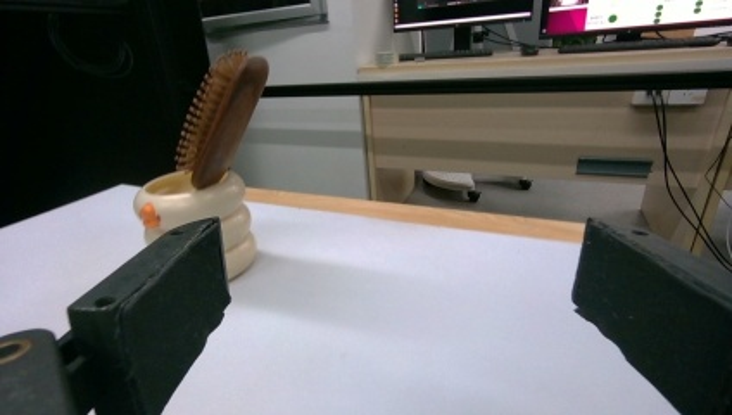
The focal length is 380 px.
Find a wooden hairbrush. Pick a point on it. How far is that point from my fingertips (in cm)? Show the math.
Where the fingertips would meet: at (394, 229), depth ≈ 11.2 cm
Wooden hairbrush: at (235, 80), depth ≈ 29.2 cm
Forward = object depth - fingertip depth = 29.2 - 11.2 = 18.0 cm
Right of the fingertips ≈ -11.0 cm
Down from the fingertips ≈ -10.5 cm
Distance = sqrt(forward^2 + right^2 + down^2) = sqrt(18.0^2 + (-11.0)^2 + (-10.5)^2) = 23.6 cm
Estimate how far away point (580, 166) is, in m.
1.31
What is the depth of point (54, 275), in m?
0.42
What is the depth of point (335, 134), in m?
1.62
